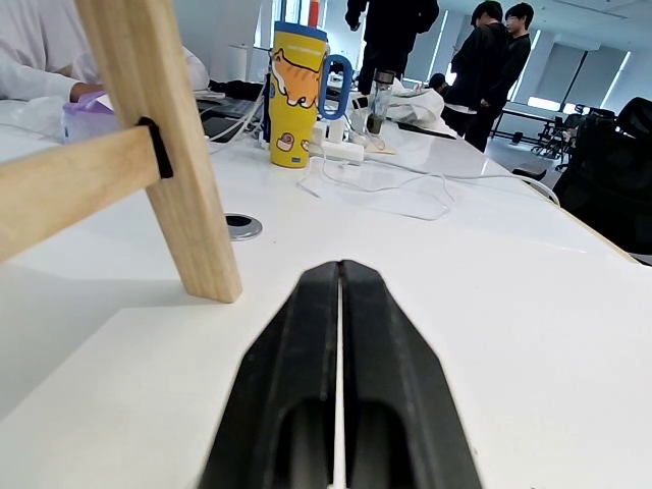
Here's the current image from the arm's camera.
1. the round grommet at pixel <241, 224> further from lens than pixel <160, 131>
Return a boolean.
true
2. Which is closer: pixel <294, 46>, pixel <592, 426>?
pixel <592, 426>
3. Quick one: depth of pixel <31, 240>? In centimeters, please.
10.1 centimeters
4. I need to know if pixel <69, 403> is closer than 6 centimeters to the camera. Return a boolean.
false
